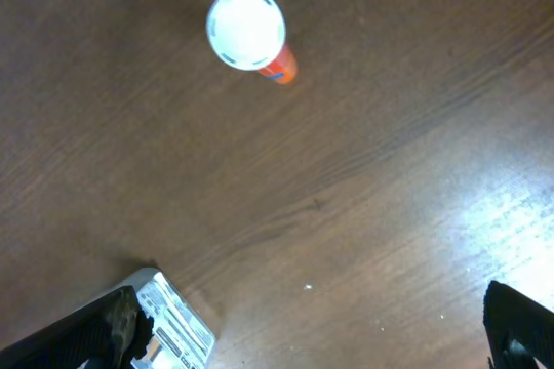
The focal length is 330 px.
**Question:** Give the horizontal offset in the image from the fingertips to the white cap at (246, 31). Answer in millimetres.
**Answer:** 24 millimetres left

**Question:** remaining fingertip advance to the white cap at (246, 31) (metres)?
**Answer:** approx. 0.092 metres

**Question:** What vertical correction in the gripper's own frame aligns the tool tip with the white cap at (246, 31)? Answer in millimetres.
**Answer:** 72 millimetres up

